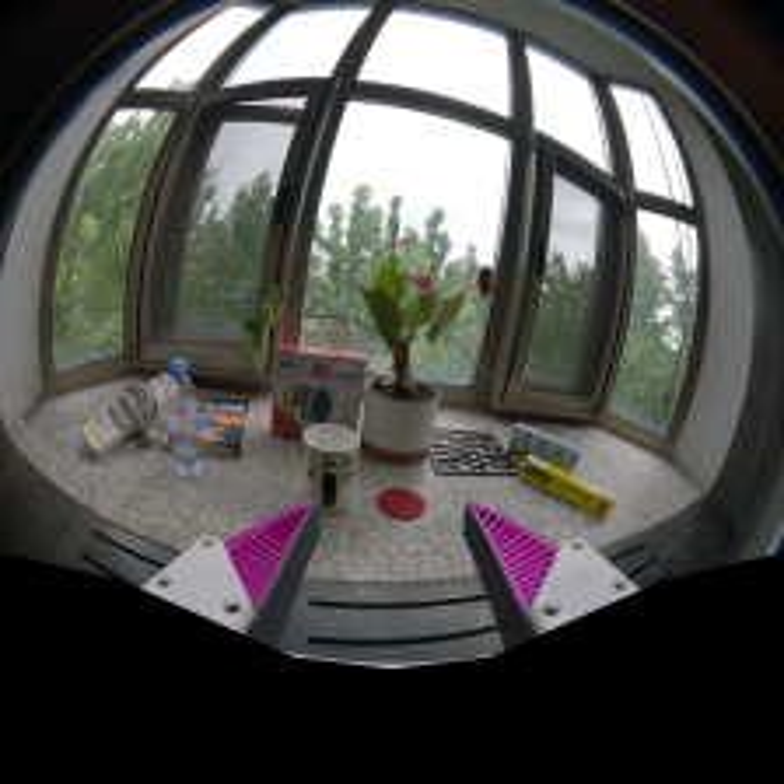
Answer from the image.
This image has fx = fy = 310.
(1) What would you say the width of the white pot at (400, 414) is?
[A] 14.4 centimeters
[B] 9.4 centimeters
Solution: A
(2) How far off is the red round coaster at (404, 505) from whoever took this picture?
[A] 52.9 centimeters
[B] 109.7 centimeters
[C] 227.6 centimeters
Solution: A
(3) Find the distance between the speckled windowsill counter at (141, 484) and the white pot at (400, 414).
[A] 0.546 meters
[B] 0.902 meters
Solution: A
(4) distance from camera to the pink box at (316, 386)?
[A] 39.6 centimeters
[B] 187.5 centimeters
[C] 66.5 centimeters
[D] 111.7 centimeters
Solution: C
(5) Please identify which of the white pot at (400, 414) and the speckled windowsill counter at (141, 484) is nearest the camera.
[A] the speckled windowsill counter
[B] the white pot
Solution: A
